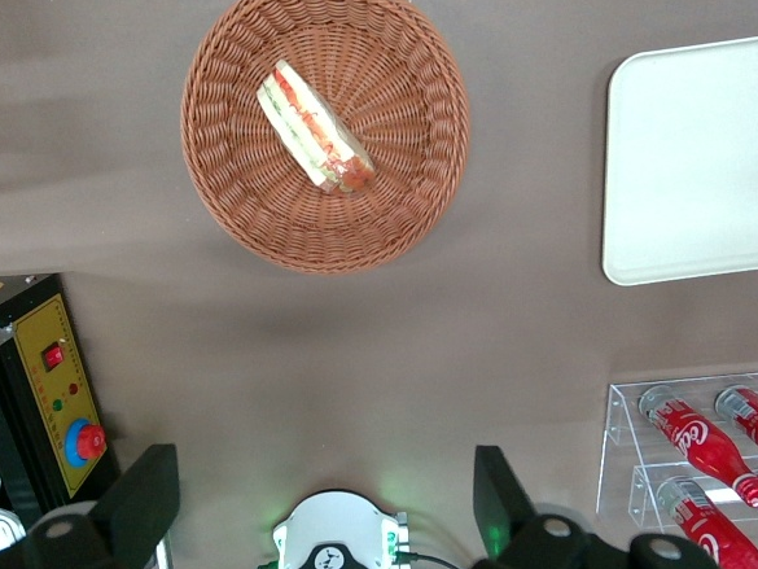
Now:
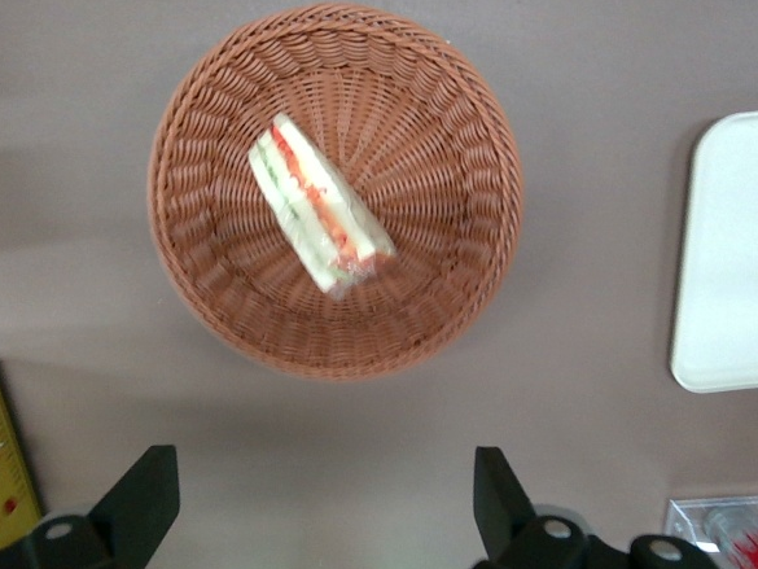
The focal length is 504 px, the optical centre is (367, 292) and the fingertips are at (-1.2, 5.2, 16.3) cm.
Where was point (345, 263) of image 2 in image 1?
[333, 164]
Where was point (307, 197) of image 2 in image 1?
[303, 120]
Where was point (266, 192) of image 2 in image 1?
[271, 120]
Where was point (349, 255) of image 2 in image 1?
[335, 158]
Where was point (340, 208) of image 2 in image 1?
[328, 125]
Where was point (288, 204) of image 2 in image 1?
[288, 126]
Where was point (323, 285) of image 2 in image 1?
[316, 182]
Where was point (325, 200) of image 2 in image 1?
[317, 120]
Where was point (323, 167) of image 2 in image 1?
[314, 97]
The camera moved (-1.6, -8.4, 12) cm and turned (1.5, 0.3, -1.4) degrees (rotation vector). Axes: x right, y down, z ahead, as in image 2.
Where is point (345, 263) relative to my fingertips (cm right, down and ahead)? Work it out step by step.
Same point in image 1: (333, 164)
Lens distortion: small
With the camera's turn undone = (333, 164) rotated by (-1.5, -0.3, 1.4) degrees = (334, 177)
Shift in y = 177 − 263 = -86 px
Pixels from centre = 177 − 292 = -115 px
Depth = (focal length × move down − pixels from centre × move ahead) ÷ shift = (504 × (-8.4) − (-115) × 12) ÷ (-86) = (-4233.6 − (-1380)) ÷ (-86) = -2853.6 ÷ (-86) = 33.2 cm
Right of the camera = (x − centre x) × depth ÷ focal length = (345 − 367) × 33.2 ÷ 504 = -1.4 cm
Down from the camera = (y − centre y) × depth ÷ focal length = (263 − 292) × 33.2 ÷ 504 = -1.9 cm
Offset = (right, down, depth) − fingertips = (-1.4, -1.9, 33.2) − (-1.2, 5.2, 16.3) = (-0.2, -7.1, 16.9) cm
Between the fingers? no
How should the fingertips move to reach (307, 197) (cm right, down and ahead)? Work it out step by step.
Same point in image 1: (303, 120)
Lens distortion: small
With the camera's turn undone = (303, 120) rotated by (-1.5, -0.3, 1.4) degrees = (305, 133)
Shift in y = 133 − 197 = -64 px
Pixels from centre = 133 − 292 = -159 px
Depth = (focal length × move down − pixels from centre × move ahead) ÷ shift = (504 × (-8.4) − (-159) × 12) ÷ (-64) = (-4233.6 − (-1908)) ÷ (-64) = -2325.6 ÷ (-64) = 36.3 cm
Right of the camera = (x − centre x) × depth ÷ focal length = (307 − 367) × 36.3 ÷ 504 = -4.3 cm
Down from the camera = (y − centre y) × depth ÷ focal length = (197 − 292) × 36.3 ÷ 504 = -6.8 cm
Offset = (right, down, depth) − fingertips = (-4.3, -6.8, 36.3) − (-1.2, 5.2, 16.3) = (-3.1, -12.0, 20.0) cm
Between the fingers? no
